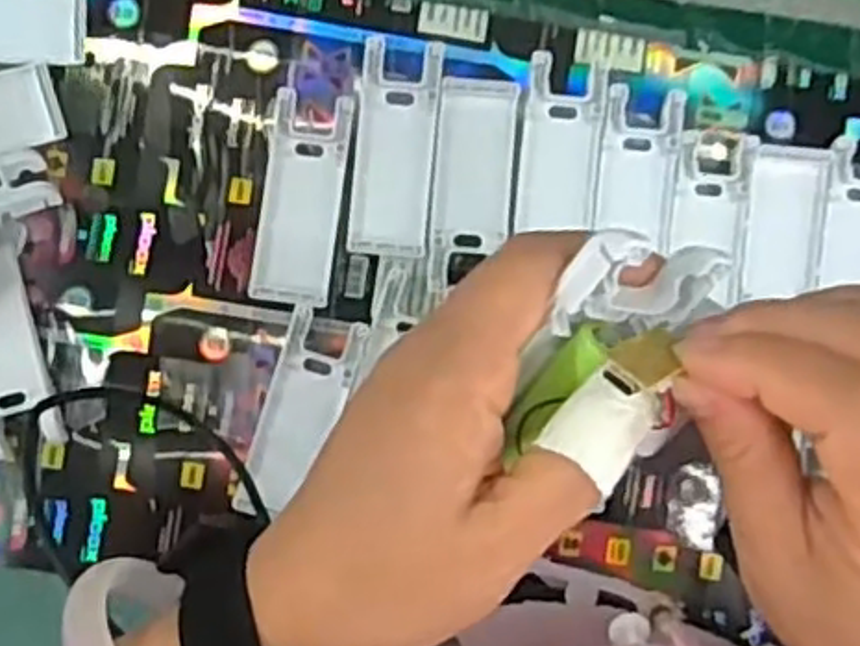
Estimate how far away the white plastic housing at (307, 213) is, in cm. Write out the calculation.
Edges: (338, 97), (305, 308)
Real size ≈ 10.7 cm
Size in the image = √((338 − 305)² + (308 − 97)²) = 214 px
Focal length ≈ 1070 px
Distance from the camera = focal length × real size ÷ size in the image = 1070 × 10.7 ÷ 214 = 53.5 cm
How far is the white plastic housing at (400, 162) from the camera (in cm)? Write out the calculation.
Edges: (404, 42), (385, 258)
Real size ≈ 10.8 cm
Size in the image = √((404 − 385)² + (258 − 42)²) = 217 px
Distance from the camera = focal length × real size ÷ size in the image = 1070 × 10.8 ÷ 217 = 53.3 cm
